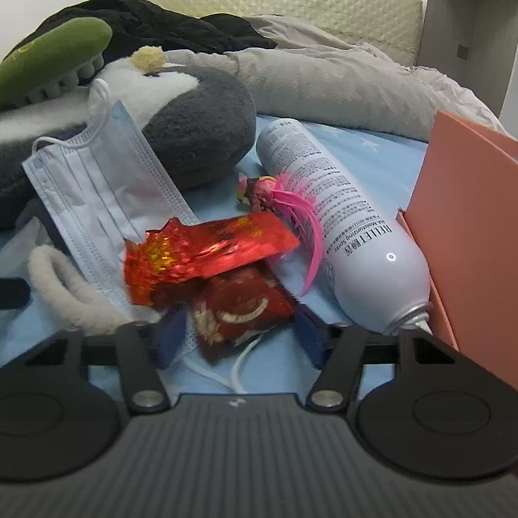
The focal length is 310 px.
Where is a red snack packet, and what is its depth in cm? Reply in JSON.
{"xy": [177, 253], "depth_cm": 16.8}
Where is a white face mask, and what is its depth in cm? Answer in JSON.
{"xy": [104, 188], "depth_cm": 19.5}
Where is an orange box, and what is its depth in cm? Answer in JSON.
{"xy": [484, 214], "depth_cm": 11.8}
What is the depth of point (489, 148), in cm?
11.3
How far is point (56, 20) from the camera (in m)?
0.364
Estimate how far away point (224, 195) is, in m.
0.258
